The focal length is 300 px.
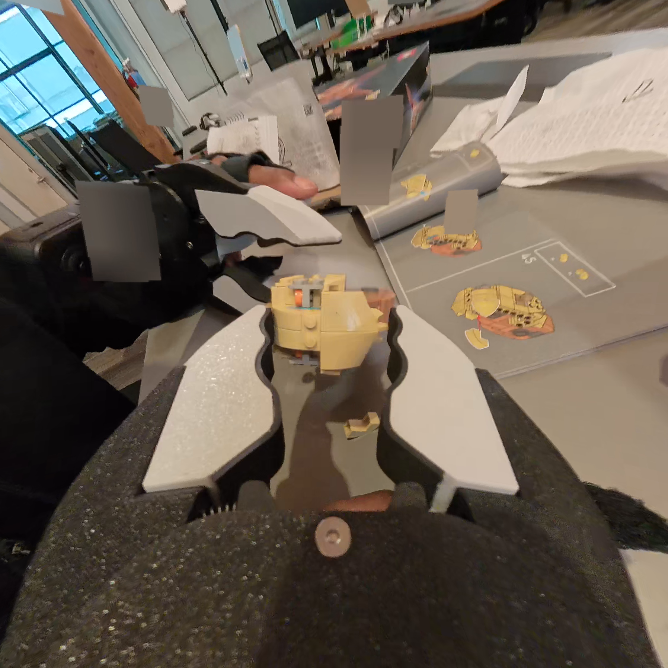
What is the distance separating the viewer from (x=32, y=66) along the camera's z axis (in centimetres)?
352.2

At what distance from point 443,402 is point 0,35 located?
19.744 ft

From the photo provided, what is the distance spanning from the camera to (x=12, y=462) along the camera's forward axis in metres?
0.20

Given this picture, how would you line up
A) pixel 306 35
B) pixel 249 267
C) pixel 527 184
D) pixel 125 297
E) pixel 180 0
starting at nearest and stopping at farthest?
pixel 249 267 → pixel 527 184 → pixel 125 297 → pixel 180 0 → pixel 306 35

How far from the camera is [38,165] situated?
3.05m

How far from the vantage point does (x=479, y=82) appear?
1.637 ft

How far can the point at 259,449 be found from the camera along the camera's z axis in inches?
2.69

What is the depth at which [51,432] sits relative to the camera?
228 millimetres

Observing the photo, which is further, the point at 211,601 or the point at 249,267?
the point at 249,267

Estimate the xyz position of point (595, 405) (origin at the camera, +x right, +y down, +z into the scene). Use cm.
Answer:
(13.1, 3.5, 15.2)

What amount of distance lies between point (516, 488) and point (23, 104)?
19.347ft

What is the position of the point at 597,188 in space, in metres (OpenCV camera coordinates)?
(0.216, -0.120, 0.245)

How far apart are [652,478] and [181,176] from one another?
27.8 cm

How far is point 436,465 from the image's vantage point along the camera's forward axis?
0.07 metres

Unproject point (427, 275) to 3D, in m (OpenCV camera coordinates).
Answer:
(0.077, -0.049, 0.247)

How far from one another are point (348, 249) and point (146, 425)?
281mm

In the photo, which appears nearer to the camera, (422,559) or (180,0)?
(422,559)

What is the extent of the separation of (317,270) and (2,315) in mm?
262

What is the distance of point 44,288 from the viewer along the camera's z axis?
0.16 meters

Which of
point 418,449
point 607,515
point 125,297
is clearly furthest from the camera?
point 125,297

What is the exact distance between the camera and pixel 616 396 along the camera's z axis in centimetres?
15.1

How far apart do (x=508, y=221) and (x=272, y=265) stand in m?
0.20
